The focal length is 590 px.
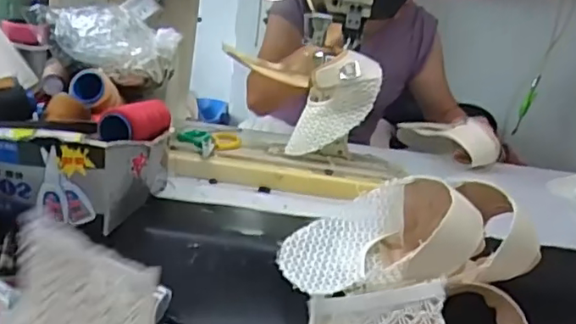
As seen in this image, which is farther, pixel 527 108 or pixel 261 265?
pixel 527 108

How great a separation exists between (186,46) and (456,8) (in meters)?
1.65

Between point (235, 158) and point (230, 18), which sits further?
point (230, 18)

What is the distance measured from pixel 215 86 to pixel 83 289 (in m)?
2.13

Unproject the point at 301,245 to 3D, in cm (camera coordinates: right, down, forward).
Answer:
(1.7, 10.2, 72.8)

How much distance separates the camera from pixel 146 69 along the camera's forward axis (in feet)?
2.67

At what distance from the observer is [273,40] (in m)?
1.26

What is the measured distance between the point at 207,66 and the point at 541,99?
1.34 m

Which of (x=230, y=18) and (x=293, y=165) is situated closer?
(x=293, y=165)

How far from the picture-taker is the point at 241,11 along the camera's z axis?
6.878ft

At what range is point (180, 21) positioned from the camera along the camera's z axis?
3.112 ft

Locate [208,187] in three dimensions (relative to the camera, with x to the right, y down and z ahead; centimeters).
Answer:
(-11.7, 3.7, 87.4)

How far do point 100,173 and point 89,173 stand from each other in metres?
0.01

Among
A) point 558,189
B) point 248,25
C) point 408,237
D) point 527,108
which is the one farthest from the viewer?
point 527,108

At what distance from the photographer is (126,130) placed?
0.68m

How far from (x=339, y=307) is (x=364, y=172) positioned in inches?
25.30

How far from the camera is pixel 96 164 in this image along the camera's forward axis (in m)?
0.66

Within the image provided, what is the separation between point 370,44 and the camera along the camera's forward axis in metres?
1.32

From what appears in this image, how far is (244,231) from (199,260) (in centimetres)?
10.7

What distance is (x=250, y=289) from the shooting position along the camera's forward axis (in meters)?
0.70

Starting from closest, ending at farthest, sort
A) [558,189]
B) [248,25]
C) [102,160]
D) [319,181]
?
[102,160] → [319,181] → [558,189] → [248,25]

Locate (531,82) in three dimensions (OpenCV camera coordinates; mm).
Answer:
(979, -318, 2384)

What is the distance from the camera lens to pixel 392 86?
4.468 feet
